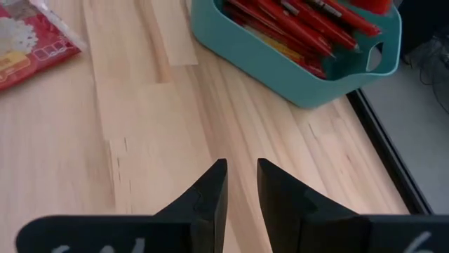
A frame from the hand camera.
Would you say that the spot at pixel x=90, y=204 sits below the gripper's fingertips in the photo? yes
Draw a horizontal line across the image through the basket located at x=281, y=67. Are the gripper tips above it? no
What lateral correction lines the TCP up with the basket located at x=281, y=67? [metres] right by 0.063
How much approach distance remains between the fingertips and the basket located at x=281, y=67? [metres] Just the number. 0.201
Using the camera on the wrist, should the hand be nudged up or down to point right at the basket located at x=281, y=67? up
